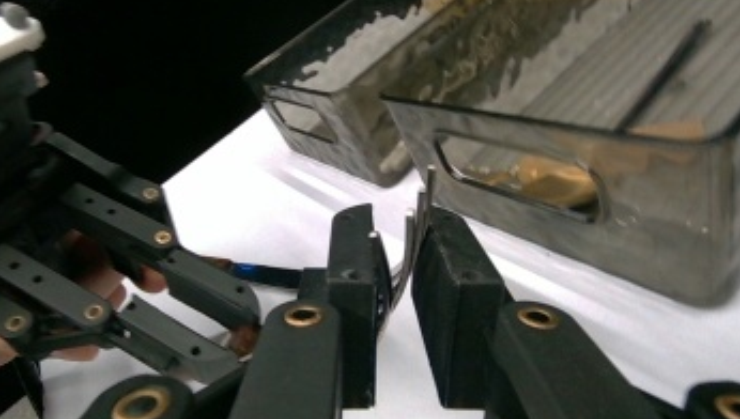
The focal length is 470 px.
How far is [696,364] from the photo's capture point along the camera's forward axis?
15.9cm

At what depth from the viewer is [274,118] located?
385 millimetres

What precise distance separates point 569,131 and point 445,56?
12.4 cm

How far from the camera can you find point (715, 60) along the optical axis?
26.4 cm

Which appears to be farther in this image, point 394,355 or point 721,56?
point 721,56

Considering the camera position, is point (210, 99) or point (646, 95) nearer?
point (646, 95)

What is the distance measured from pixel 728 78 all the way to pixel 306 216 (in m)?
0.255

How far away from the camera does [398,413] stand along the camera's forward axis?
7.53 inches

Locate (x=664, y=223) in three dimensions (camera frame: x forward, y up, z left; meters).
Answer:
(0.155, -0.004, -0.095)

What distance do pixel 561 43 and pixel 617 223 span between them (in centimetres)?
18.7

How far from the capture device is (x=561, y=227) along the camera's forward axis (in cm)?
19.7

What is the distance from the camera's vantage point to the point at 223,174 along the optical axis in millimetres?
449

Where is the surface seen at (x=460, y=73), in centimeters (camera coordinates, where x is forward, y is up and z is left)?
(27.0, 7.8, -5.2)

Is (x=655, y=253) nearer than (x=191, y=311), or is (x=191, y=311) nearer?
(x=655, y=253)

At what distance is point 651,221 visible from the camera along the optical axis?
6.22 inches

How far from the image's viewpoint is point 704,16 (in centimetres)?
29.9

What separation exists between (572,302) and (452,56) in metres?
0.146

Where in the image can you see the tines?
(418, 231)
